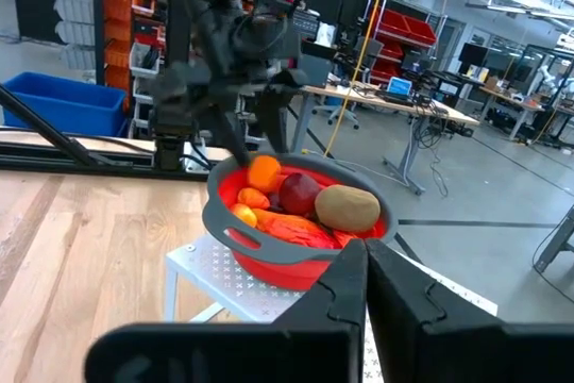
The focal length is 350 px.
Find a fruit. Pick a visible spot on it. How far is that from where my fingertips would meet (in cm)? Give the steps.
Where the fingertips would meet: pixel (362, 253), depth ≈ 10.9 cm
Fruit: pixel (300, 187), depth ≈ 37.7 cm
Ahead = object depth − fingertip depth = 37.7 − 10.9 = 26.8 cm
Right of the fingertips ≈ -4.2 cm
Down from the fingertips ≈ -2.6 cm
Straight-line distance = √(ahead² + right² + down²) = √(26.8² + (-4.2)² + (-2.6)²) = 27.3 cm
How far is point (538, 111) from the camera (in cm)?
563.5
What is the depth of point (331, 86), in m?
2.55
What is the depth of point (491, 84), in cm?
556.2
